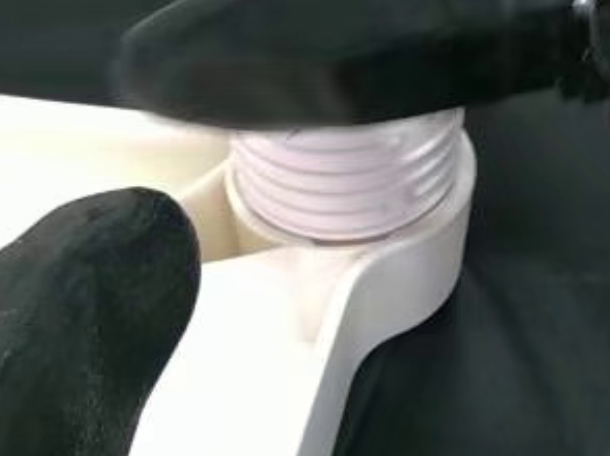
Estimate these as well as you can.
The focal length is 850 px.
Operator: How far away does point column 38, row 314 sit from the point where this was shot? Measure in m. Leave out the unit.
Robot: 0.072
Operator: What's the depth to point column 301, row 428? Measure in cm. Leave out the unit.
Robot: 15.0
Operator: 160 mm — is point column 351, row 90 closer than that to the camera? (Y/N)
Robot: Y
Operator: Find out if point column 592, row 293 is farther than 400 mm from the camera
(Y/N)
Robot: N
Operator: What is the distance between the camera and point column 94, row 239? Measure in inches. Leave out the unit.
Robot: 3.3
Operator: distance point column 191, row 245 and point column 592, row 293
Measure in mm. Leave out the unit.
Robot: 120
